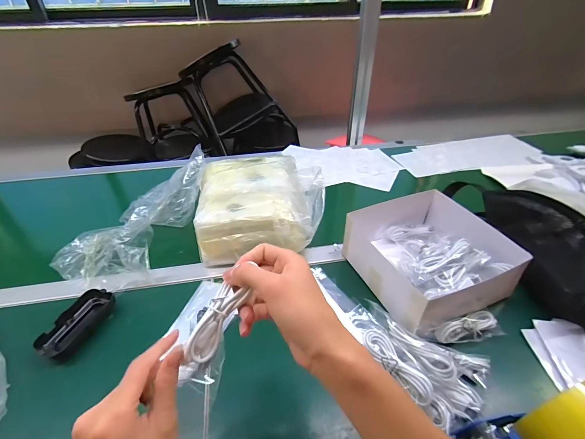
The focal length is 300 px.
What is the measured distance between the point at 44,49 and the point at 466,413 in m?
2.621

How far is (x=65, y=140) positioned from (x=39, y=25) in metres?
1.032

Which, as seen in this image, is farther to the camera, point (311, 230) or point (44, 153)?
point (44, 153)

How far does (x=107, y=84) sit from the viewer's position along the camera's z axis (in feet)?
6.800

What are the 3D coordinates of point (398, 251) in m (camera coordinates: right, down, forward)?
(0.190, 0.058, 0.545)

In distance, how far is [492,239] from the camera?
19.88 inches

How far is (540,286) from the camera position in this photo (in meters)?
0.490

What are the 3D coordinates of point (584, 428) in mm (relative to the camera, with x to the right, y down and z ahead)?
(271, 194, 283)

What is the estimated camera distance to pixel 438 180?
818 millimetres

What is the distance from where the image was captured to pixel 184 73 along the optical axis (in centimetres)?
136.1

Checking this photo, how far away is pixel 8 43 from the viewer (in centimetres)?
179.0

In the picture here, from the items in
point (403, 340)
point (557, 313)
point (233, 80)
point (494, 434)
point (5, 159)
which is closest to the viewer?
point (494, 434)

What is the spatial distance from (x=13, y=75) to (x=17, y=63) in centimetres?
8.8

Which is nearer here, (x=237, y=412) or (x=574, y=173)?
(x=237, y=412)

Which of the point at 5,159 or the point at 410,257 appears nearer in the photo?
the point at 410,257

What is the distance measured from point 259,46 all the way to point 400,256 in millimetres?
1427

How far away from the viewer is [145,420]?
233mm

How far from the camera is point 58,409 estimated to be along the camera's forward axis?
0.413 meters

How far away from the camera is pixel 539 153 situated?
906 mm

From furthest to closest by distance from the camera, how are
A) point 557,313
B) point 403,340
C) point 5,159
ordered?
point 5,159 → point 557,313 → point 403,340

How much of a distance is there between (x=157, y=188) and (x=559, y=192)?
88.8 cm

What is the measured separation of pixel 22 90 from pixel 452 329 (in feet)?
8.676

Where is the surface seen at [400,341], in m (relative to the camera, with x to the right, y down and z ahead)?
(0.144, 0.162, 0.405)
